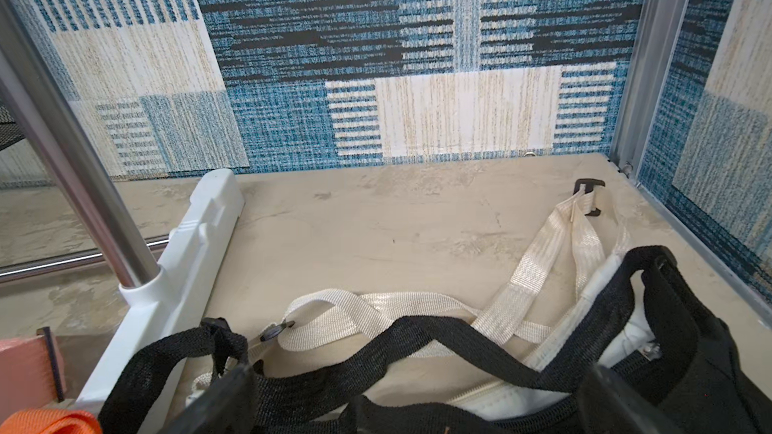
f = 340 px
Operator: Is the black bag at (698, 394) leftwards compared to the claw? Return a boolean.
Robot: false
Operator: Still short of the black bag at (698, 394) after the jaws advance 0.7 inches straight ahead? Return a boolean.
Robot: true
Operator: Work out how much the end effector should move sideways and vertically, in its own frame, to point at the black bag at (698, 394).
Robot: right: 4.9 inches, down: 2.1 inches
